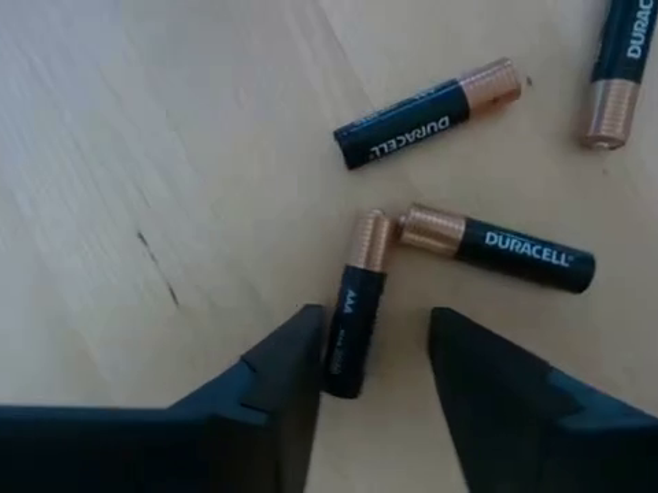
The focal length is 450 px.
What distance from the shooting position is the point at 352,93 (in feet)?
0.34

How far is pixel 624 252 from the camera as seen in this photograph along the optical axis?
0.10m

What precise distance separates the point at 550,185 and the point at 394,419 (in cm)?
6.4

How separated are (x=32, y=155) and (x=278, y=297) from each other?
0.229ft

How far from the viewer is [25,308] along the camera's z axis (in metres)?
0.11

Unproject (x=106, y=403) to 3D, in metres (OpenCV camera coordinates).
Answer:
(-0.054, 0.038, 0.106)

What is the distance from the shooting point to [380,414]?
10.2 cm

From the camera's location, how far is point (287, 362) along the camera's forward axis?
0.247 ft

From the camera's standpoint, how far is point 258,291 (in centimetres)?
10.4

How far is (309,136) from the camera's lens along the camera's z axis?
10.3 centimetres

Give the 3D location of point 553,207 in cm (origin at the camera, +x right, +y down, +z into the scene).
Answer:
(5.0, -0.9, 10.0)

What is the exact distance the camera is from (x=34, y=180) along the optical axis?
0.350ft

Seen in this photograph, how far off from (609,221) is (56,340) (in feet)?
0.43

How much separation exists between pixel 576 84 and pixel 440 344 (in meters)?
0.07
